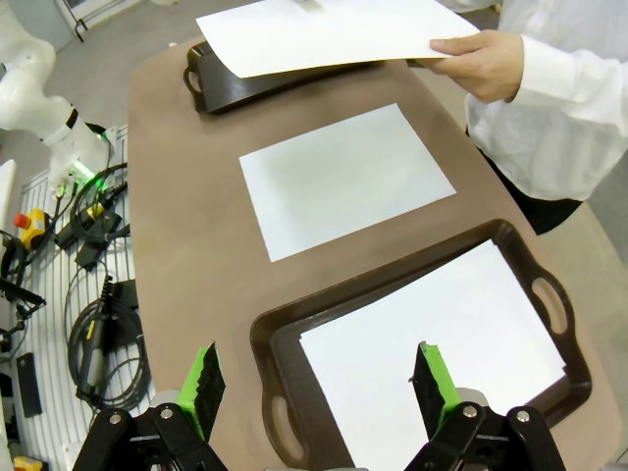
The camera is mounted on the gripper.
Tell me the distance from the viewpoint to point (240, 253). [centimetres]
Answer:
About 51.1 centimetres
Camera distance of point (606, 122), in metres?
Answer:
About 0.321 metres
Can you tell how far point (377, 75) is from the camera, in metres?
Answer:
About 0.645 metres
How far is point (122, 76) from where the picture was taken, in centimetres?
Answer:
About 229.4 centimetres
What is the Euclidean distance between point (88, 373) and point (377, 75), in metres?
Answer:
About 0.813 metres
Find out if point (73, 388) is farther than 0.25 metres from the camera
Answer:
Yep
